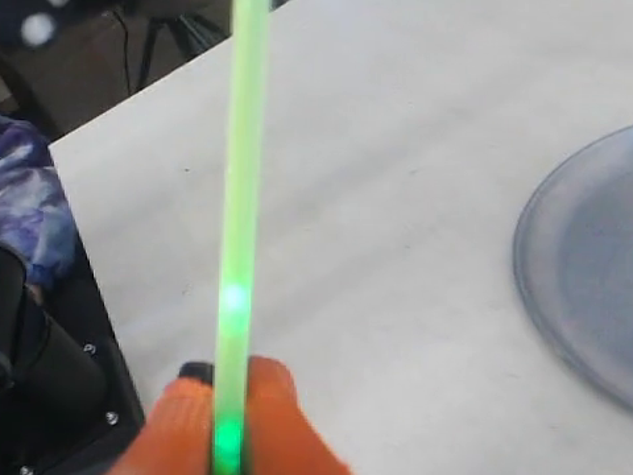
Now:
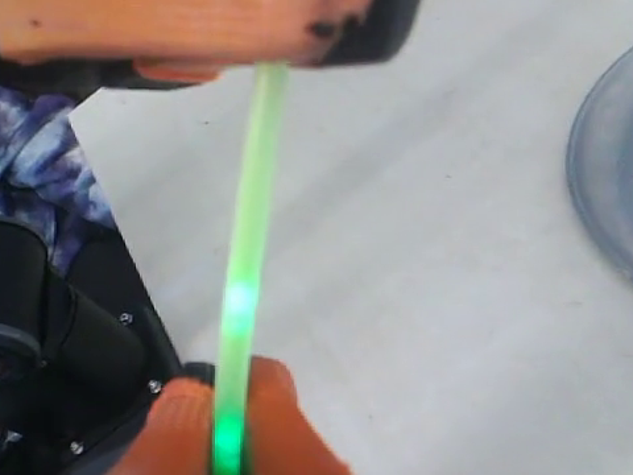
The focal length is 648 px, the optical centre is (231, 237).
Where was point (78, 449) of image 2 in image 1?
[28, 474]
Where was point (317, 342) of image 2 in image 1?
hidden
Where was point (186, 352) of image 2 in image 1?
[145, 386]
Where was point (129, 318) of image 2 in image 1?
[93, 349]
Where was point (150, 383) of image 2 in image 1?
[108, 414]
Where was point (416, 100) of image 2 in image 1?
[383, 174]
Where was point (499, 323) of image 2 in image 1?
[442, 388]
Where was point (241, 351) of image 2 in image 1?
moved
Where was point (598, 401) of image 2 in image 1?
[525, 468]
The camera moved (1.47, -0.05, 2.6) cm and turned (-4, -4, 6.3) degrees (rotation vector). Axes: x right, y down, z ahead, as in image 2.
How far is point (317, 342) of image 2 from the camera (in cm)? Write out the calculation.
Match in image 1: hidden, so can't triangulate
Depth by eye ≈ 44.7 cm
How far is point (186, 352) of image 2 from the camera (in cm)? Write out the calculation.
Match in image 1: (145, 386)
Lens distortion: small
With the camera's turn undone = (145, 386) rotated by (4, 4, -6.3) degrees = (206, 344)
Disparity in x = 206 − 186 = 20 px
Pixels from centre = 206 − 231 = -25 px
Depth = (focal length × move right − pixels from centre × move ahead) ÷ disparity = (648 × 1.47 − (-25) × 2.6) ÷ 20 = (952.56 − (-65)) ÷ 20 = 1017.56 ÷ 20 = 50.9 cm
